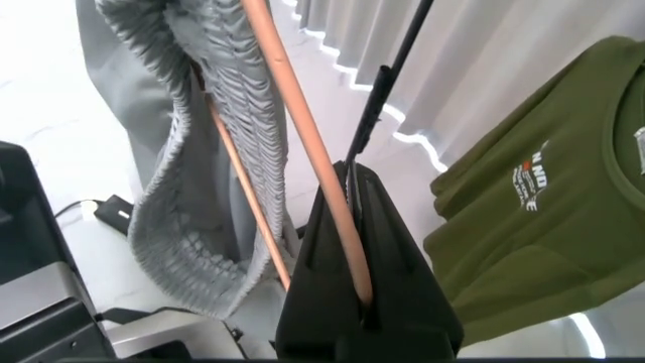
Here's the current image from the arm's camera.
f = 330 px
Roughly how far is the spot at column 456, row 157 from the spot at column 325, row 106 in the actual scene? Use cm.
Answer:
About 68.6 cm apart.
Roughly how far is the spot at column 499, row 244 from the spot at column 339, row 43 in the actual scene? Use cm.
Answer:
About 160.2 cm apart.
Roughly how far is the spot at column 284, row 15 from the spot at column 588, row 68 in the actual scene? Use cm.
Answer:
About 188.0 cm apart.
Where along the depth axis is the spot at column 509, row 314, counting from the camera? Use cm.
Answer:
I'd estimate 45.2 cm.
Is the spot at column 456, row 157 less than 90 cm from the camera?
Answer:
no
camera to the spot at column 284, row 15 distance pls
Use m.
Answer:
Looks like 2.048 m.
